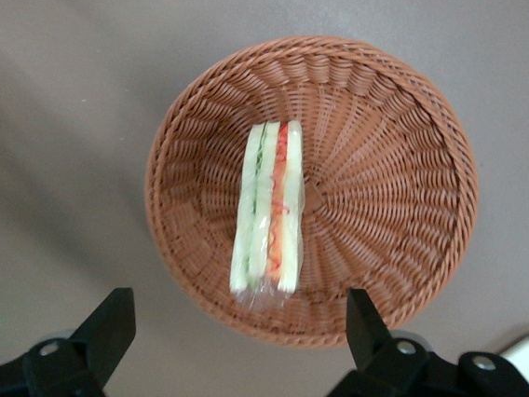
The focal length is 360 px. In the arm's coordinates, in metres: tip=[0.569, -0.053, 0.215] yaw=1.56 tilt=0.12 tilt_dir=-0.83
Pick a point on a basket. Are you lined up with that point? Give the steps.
Basket: at (389, 184)
Where the gripper would land: (268, 205)
Error right in the image ≈ 0.111 m
Error up in the image ≈ -0.001 m
Image right, in the arm's axes = (cos(yaw), sin(yaw)) = (cos(1.56), sin(1.56)) = (0.011, 1.000)
Image up, in the arm's axes = (-sin(yaw), cos(yaw)) = (-1.000, 0.011)
Move = error right * image right + error up * image up = 0.111 * (0.011, 1.000) + (-0.001) * (-1.000, 0.011) = (0.002, 0.111) m
Goal = tip + move = (0.569, -0.053) + (0.002, 0.111) = (0.571, 0.058) m
Distance to move = sqrt(0.002^2 + 0.111^2) = 0.111 m
Lined up (within 0.02 m)? 0.111 >= 0.02, so no
